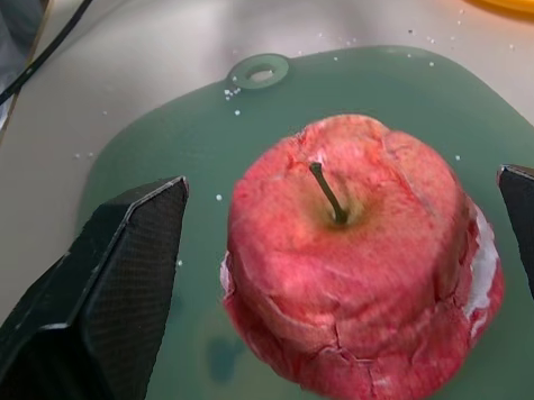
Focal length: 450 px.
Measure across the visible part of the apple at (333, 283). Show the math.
Real size: about 6.3 cm
Endpoints: (250, 346), (461, 188)
Size in the image = sqrt((461 - 250)^2 + (346 - 188)^2) = 264 px
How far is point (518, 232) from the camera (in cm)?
9.3
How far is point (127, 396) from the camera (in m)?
0.066
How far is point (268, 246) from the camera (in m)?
0.099
